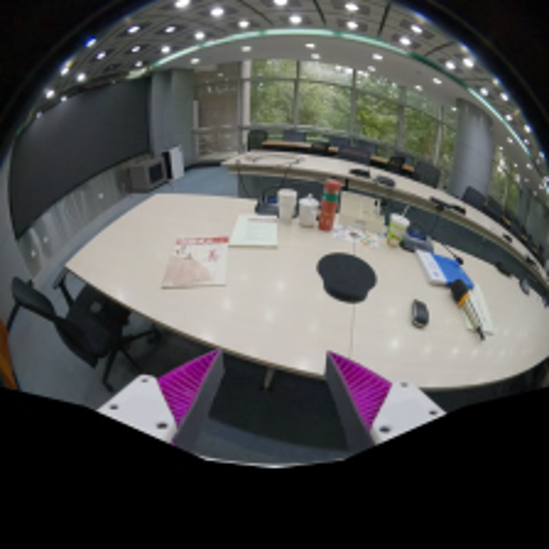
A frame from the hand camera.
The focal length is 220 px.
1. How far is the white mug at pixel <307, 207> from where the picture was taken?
858 mm
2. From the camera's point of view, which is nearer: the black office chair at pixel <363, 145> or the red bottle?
The red bottle
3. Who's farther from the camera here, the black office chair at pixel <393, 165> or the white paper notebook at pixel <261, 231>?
The black office chair
